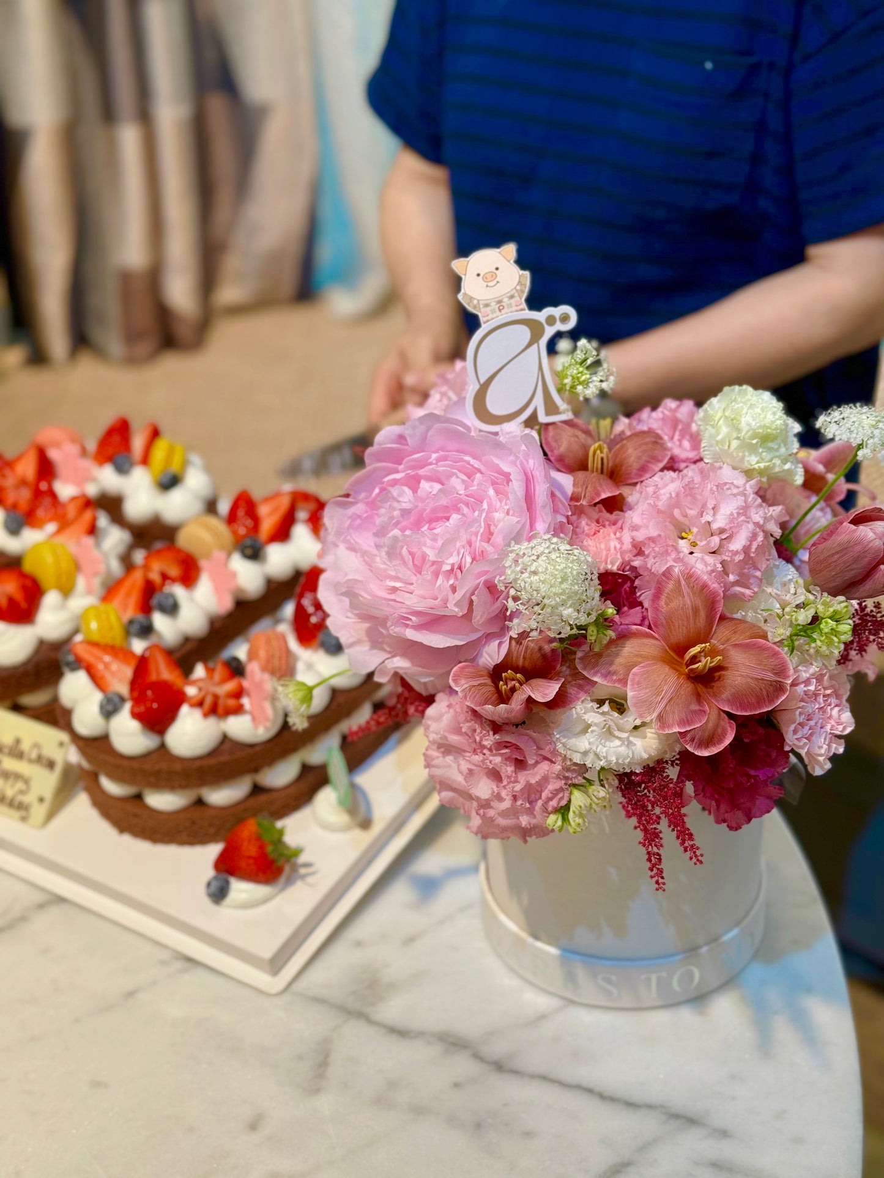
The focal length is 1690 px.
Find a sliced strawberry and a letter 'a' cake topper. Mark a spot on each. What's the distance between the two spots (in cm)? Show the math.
Sliced strawberry: pixel (256, 852), depth ≈ 98.2 cm
Letter 'a' cake topper: pixel (508, 343), depth ≈ 81.7 cm
Gap in the image plane ≈ 30.5 cm
Depth gap = 98.2 − 81.7 = 16.5 cm
Distance = √(gap in the image plane² + depth gap²) = √(30.5² + 16.5²) = 34.7 cm
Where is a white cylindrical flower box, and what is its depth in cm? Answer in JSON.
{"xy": [623, 913], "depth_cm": 89.0}
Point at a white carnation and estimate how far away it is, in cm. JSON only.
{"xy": [610, 738], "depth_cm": 78.0}
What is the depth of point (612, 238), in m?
1.162
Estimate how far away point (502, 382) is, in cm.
81.9
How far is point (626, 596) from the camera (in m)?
0.789
